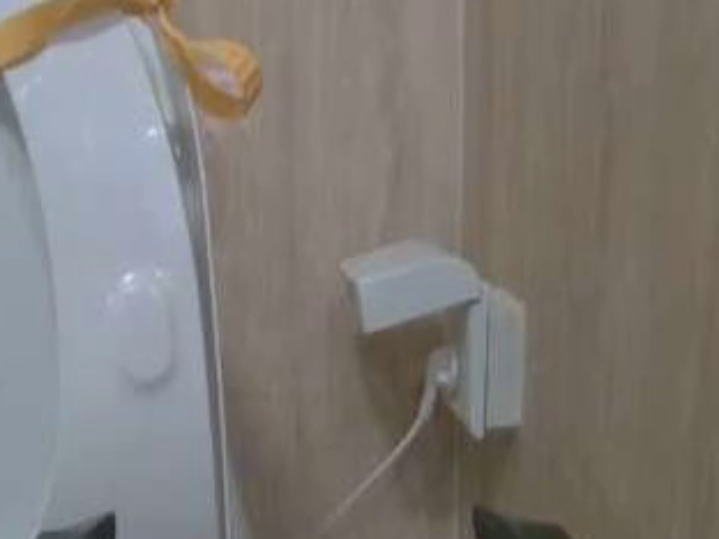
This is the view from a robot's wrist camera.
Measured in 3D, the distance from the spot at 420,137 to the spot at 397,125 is 1 in.
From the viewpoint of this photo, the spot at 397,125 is 27 in away.
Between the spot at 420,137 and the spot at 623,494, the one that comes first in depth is the spot at 623,494.
